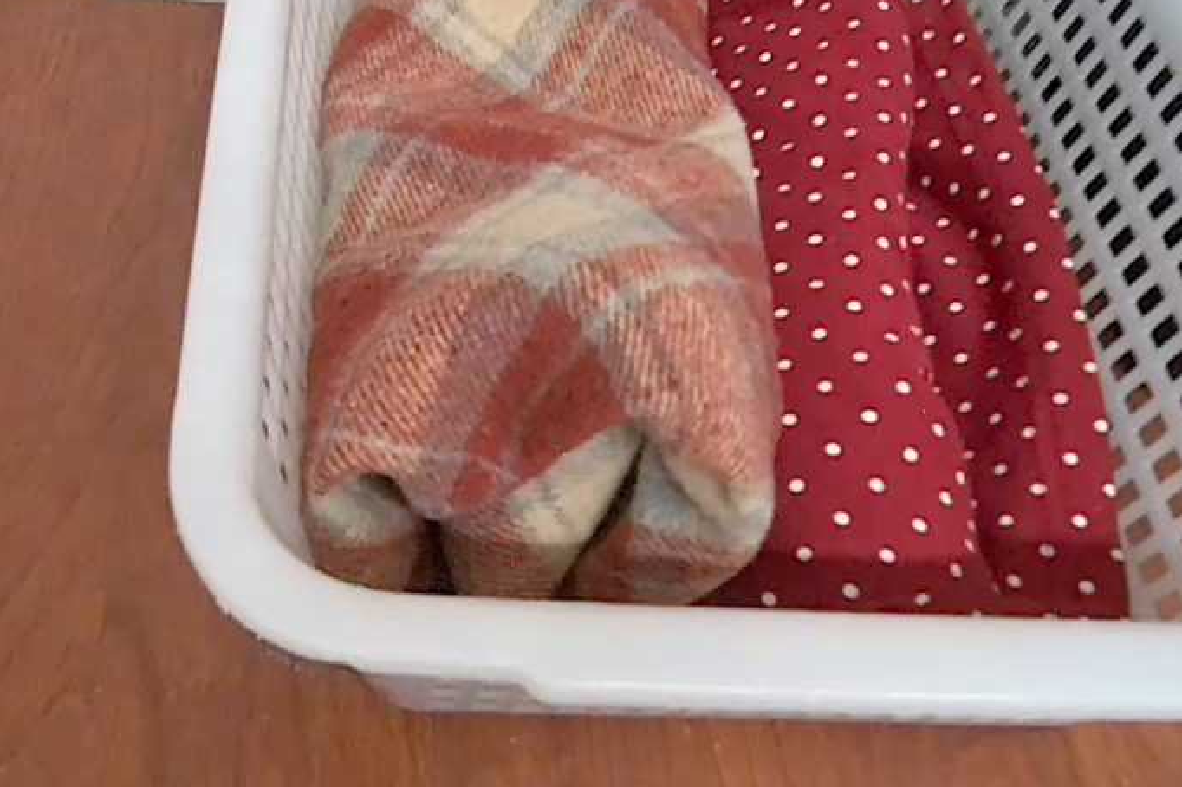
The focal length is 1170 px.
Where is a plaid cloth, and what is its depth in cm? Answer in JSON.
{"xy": [548, 411], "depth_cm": 23.5}
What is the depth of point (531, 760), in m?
0.295
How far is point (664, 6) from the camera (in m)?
0.339
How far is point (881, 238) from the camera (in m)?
0.315
